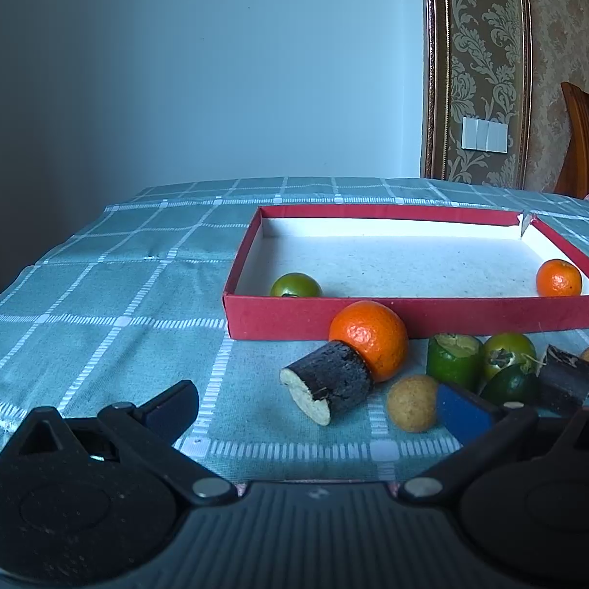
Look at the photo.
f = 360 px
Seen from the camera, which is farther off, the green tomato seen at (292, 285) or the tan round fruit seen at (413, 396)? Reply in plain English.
The green tomato, I'd say.

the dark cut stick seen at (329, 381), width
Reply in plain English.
It's about 3.8 centimetres across.

